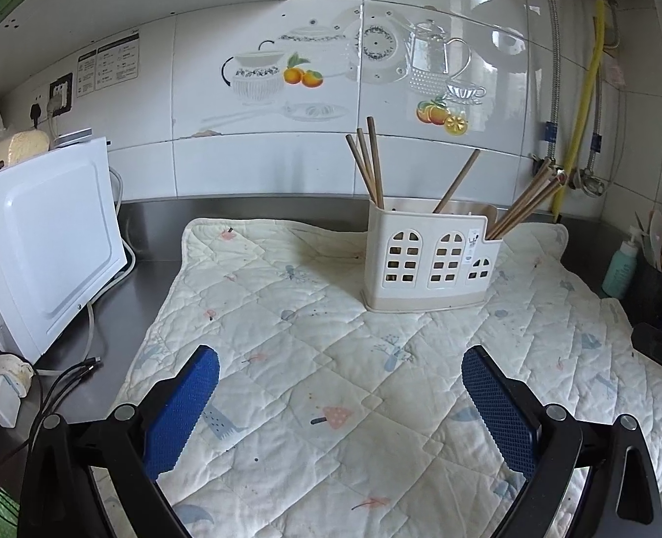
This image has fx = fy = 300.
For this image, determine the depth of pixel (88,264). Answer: About 36.4 cm.
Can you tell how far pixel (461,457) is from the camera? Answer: About 20.8 cm.
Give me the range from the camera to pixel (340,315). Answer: About 39.4 cm.
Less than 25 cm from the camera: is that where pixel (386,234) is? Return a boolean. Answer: False
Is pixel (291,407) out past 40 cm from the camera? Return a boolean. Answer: False
